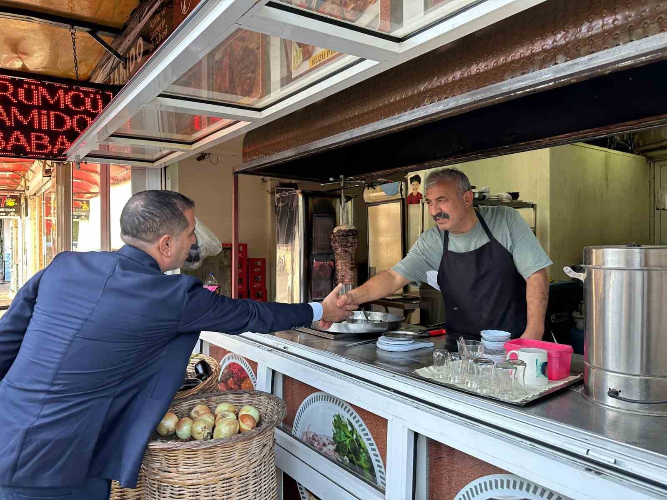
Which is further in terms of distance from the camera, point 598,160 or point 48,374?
point 598,160

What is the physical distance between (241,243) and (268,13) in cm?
576

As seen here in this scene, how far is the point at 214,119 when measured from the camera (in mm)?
2604

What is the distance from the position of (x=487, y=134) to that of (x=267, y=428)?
5.62ft

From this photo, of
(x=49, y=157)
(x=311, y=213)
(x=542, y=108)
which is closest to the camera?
(x=542, y=108)

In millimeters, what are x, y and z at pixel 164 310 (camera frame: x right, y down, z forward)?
(-567, 203, 1591)

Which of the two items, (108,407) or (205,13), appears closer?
(205,13)

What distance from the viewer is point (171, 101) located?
2.19 meters

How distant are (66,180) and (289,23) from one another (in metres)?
6.80

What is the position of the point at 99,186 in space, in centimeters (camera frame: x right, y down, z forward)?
(-301, -81, 612)

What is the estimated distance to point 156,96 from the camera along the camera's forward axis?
2115 millimetres

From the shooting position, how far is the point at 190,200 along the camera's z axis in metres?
1.94

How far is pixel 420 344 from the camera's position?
2238 millimetres

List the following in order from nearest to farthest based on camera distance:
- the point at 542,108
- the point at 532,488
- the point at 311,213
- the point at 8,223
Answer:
the point at 532,488, the point at 542,108, the point at 311,213, the point at 8,223

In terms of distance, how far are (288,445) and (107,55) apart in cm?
497

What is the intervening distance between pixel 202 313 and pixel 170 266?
34 cm

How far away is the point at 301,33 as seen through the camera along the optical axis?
4.54 feet

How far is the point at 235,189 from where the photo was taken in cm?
328

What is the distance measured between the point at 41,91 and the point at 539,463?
13.1 ft

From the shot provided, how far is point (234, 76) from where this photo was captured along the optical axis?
1.88 metres

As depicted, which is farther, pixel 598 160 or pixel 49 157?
pixel 598 160

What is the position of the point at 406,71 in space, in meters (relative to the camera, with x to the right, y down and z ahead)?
(0.28, -0.70, 1.85)

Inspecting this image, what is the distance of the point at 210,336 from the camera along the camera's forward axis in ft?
10.4
